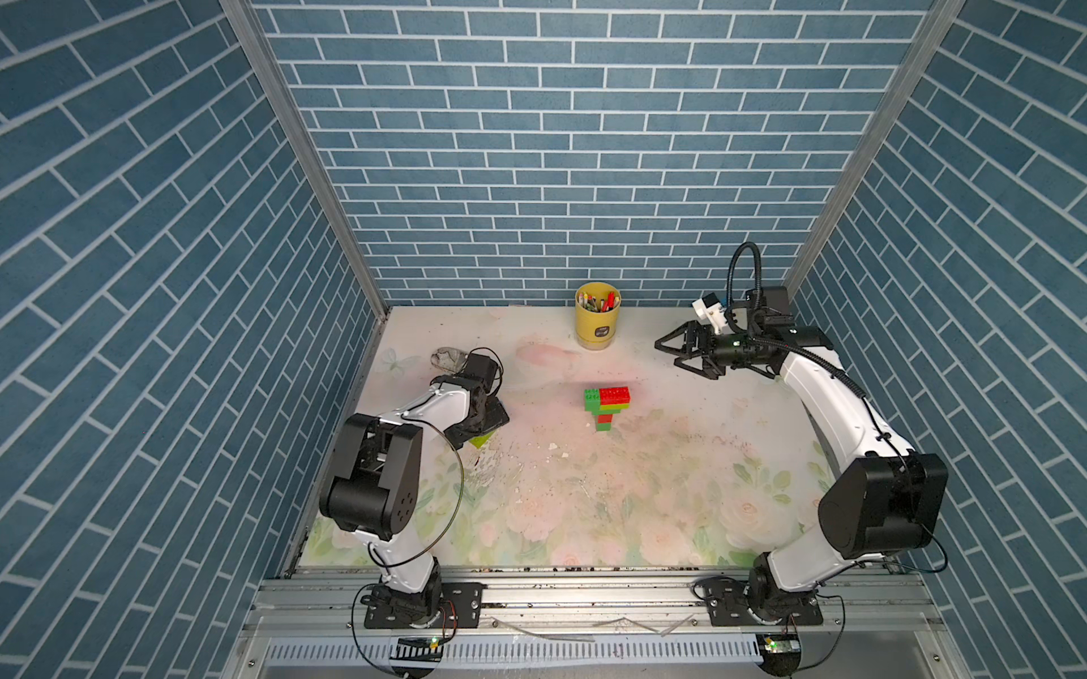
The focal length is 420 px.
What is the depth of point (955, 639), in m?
0.719
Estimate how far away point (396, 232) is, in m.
1.070
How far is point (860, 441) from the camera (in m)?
0.470
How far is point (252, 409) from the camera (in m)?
0.748
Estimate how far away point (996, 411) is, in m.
0.643
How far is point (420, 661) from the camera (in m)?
0.729
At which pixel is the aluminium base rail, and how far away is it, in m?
(283, 604), 0.765 m
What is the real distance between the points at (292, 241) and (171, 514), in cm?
53.4
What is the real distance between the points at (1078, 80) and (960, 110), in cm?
16.7
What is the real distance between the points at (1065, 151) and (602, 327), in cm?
78.9
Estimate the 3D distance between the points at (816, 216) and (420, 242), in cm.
101.2
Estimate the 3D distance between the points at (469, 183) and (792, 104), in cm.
70.3
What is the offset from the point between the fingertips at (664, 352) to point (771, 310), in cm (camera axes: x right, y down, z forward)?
13.6, -6.9, -14.4
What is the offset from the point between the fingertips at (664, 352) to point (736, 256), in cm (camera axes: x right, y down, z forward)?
11.3, -17.3, -6.4
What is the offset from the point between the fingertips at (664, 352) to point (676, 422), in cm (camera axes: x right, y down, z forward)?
7.2, 17.1, 18.5
